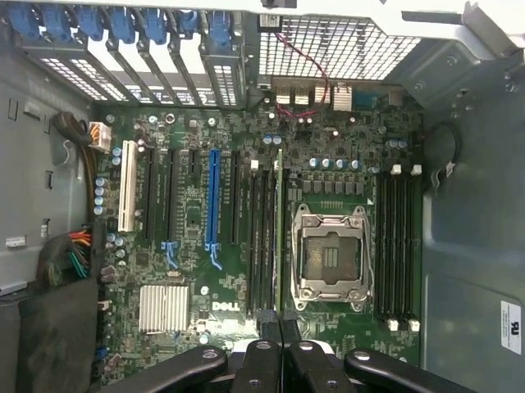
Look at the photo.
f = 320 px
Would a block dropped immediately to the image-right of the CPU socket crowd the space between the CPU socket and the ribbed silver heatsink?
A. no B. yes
A. no
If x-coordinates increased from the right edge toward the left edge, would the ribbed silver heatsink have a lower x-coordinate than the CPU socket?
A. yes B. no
B. no
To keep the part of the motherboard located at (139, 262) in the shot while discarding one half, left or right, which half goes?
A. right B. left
A. right
